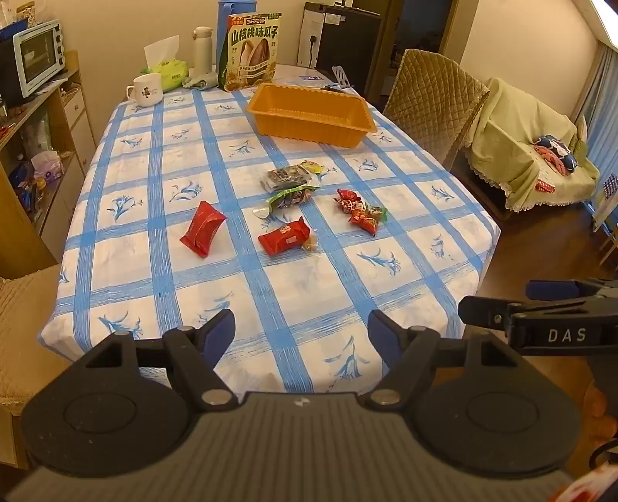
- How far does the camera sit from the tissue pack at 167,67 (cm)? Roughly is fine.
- Roughly 71 centimeters.
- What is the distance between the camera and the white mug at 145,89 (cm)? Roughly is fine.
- Roughly 62 centimeters from the viewpoint.
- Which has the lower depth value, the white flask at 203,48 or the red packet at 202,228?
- It looks like the red packet is nearer.
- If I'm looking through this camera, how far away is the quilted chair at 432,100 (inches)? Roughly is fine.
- Its depth is about 39 inches.
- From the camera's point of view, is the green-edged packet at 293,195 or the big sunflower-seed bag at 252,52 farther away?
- The farther one is the big sunflower-seed bag.
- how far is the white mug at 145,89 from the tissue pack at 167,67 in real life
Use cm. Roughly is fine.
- The distance is about 16 centimeters.
